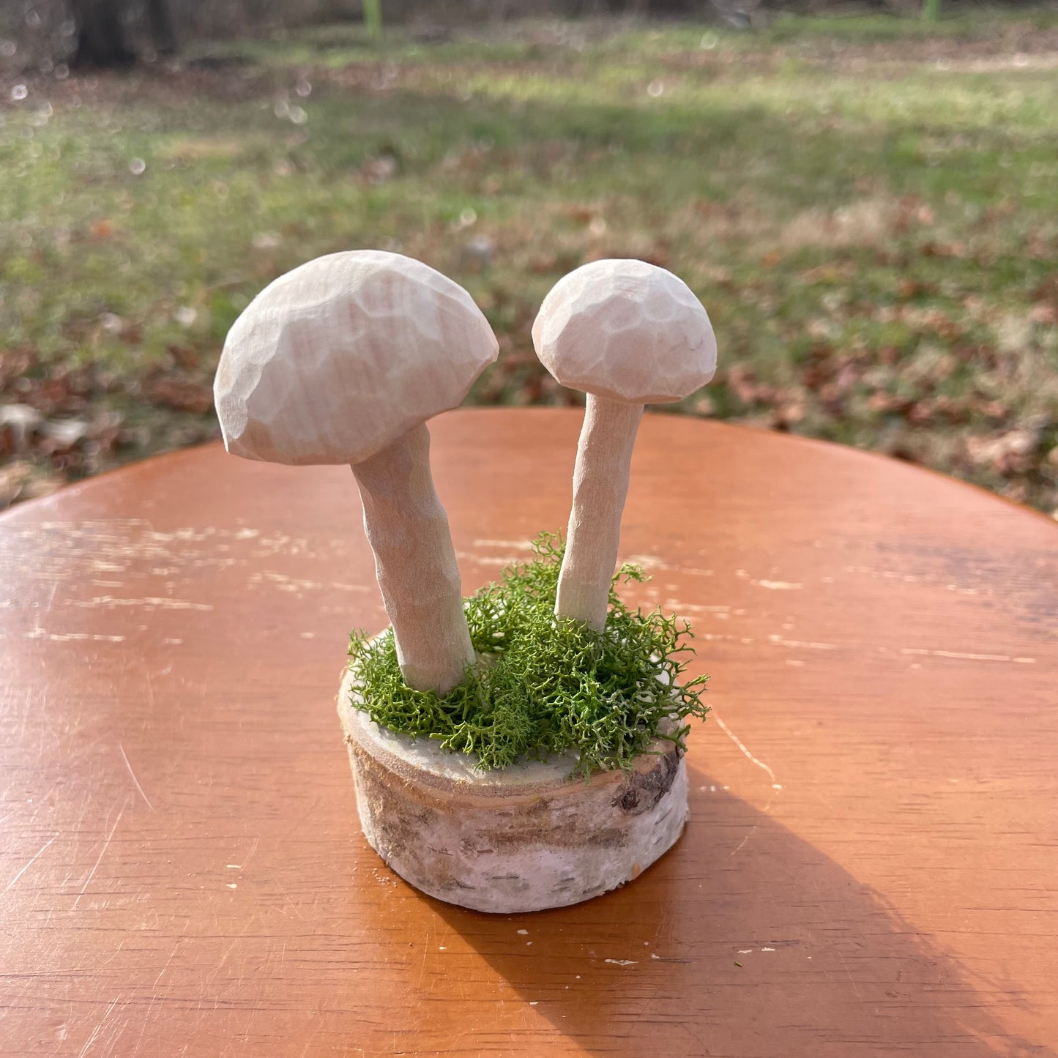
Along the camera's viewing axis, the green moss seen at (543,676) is 29.6cm out.
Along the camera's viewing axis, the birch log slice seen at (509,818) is 28.0cm out.
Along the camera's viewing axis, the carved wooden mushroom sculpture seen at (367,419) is 24.0cm out.
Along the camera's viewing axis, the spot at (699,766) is 33.3cm out.
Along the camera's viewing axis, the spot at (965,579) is 39.4cm out.
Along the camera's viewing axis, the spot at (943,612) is 38.1cm out.
